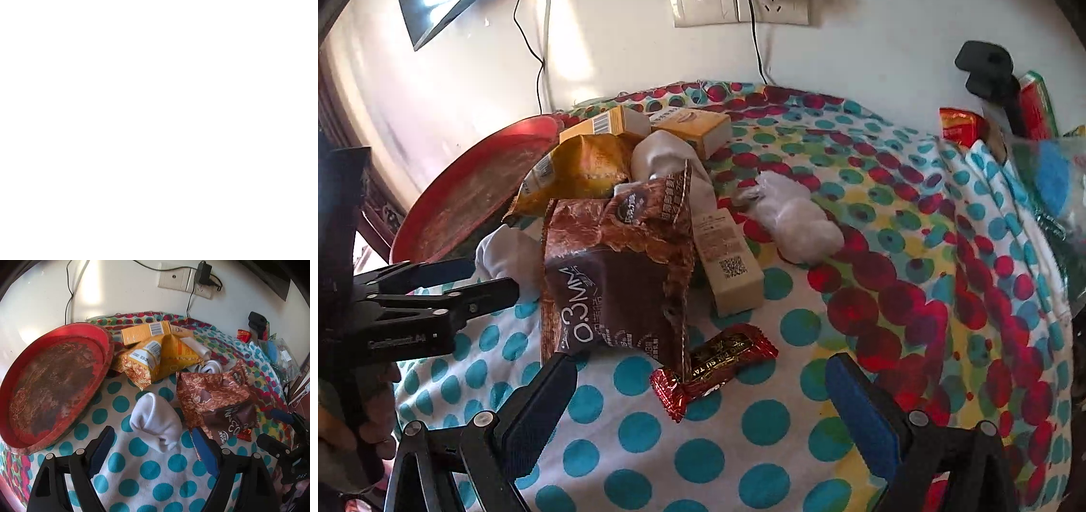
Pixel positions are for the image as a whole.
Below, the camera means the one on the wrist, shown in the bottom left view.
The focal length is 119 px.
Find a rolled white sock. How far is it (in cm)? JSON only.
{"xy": [155, 420], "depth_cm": 10.5}
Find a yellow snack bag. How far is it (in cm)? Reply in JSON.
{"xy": [145, 361], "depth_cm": 12.9}
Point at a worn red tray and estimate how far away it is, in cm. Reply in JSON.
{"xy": [54, 386], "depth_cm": 16.1}
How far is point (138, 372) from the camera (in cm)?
13.7
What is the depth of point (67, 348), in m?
0.219
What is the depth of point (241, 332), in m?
0.343
